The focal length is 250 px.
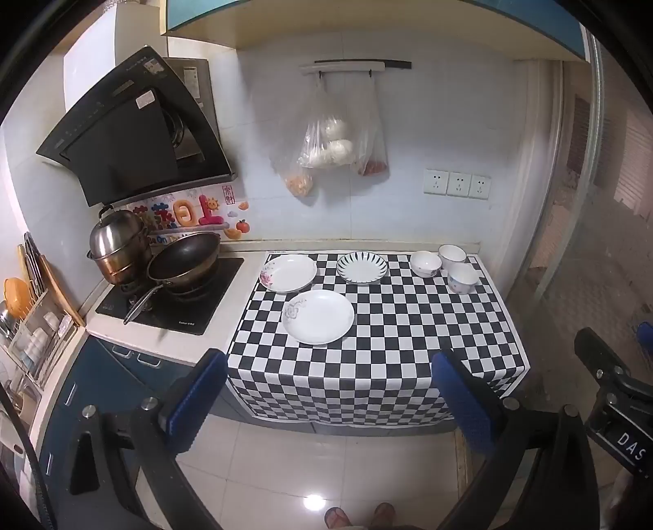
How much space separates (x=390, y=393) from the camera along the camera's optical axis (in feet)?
1.919

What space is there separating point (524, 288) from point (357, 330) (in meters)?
0.650

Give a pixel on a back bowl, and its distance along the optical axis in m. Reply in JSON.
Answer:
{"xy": [452, 255], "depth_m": 0.834}

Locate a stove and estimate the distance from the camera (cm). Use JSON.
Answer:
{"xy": [171, 301], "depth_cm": 80.8}

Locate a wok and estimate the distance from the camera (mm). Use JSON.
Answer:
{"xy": [183, 261], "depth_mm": 872}

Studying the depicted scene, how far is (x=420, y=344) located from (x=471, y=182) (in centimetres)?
59.4

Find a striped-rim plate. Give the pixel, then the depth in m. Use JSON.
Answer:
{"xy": [361, 266], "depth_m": 0.905}

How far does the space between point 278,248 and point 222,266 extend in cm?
24.3

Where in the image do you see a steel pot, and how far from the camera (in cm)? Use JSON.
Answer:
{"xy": [118, 244], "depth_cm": 72.8}

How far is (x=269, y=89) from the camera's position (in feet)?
1.990

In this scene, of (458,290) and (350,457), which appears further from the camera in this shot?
(350,457)

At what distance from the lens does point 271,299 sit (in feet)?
2.634

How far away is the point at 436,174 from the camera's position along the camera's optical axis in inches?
29.36

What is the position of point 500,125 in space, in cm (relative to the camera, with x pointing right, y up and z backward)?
(58.4, 51.6, -57.3)

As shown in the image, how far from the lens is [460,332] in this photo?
64.2cm

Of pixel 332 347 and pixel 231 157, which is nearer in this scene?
pixel 332 347

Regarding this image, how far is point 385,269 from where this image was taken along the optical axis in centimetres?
87.8

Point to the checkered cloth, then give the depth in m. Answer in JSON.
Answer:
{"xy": [408, 338], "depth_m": 0.650}

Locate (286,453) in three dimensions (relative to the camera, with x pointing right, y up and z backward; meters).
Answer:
(-0.198, -0.869, -1.017)

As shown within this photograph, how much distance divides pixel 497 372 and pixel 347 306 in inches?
19.02

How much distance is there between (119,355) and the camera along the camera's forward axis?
2.390ft

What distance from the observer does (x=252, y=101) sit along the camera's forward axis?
635mm

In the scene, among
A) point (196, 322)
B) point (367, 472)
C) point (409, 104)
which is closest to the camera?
point (409, 104)
